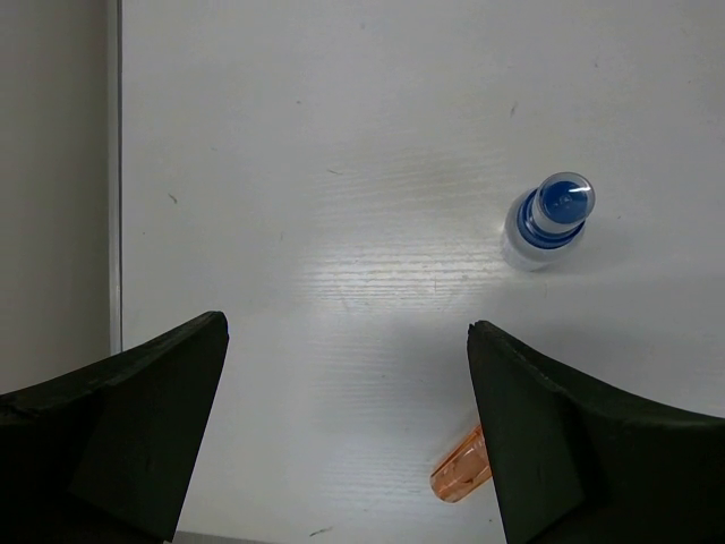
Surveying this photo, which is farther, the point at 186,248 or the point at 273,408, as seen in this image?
the point at 186,248

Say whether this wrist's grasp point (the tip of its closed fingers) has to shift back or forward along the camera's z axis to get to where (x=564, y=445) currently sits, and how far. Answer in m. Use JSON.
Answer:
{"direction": "back", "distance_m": 0.072}

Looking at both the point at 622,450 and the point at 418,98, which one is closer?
the point at 622,450

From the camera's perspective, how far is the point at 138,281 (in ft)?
1.09

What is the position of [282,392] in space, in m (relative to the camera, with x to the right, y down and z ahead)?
(-0.053, 0.078, 0.296)

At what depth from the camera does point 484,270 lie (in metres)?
0.26

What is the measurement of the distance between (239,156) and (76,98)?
17.6 cm

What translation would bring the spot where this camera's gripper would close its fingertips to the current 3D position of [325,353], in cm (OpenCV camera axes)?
(-1.8, 3.3, 14.0)

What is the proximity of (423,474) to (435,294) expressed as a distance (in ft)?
0.36

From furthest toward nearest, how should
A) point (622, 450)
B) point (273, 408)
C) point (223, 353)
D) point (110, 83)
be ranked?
point (110, 83)
point (273, 408)
point (223, 353)
point (622, 450)

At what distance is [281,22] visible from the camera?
1.014 feet

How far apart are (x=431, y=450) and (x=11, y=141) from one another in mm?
368

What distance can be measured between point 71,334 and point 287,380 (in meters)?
0.19

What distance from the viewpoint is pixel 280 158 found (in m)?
0.30

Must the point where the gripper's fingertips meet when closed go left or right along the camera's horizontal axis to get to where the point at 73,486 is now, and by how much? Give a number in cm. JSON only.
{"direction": "left", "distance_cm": 4.2}

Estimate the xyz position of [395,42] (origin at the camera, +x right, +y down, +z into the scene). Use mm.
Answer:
(22, -151, 286)

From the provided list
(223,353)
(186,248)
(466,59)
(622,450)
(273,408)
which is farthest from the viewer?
(186,248)

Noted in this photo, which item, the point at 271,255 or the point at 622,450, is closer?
the point at 622,450

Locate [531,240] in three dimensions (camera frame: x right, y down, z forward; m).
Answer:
(0.064, -0.013, 0.167)

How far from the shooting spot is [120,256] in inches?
13.53

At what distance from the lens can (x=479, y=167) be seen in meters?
0.27

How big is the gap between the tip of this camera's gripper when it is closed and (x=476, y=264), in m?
0.14

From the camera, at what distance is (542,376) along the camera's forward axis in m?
0.09

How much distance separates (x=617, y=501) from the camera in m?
0.06

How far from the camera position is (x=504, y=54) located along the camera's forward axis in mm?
267

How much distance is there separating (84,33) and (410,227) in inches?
13.20

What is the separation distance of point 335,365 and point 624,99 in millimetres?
231
